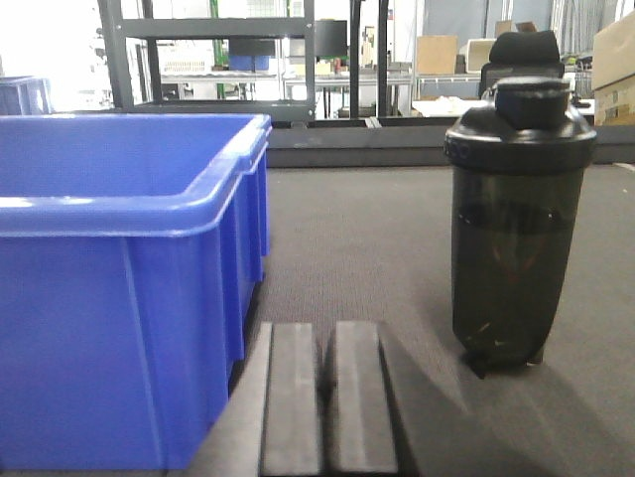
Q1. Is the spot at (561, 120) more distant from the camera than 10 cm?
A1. yes

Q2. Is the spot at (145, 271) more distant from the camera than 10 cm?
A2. yes

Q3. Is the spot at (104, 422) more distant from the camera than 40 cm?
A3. no

